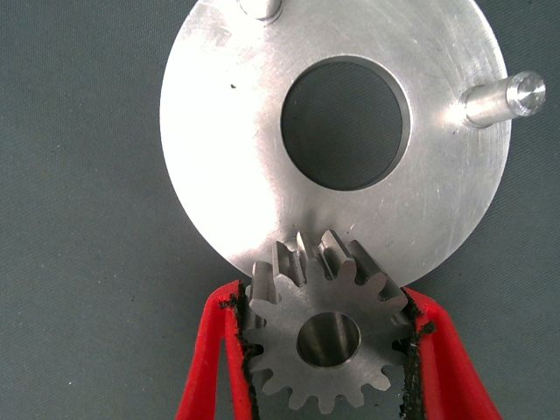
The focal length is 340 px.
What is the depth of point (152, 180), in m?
0.13
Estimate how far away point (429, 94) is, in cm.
12.7
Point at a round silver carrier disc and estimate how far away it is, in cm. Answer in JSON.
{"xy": [236, 63], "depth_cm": 11.8}
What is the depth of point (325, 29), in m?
0.12
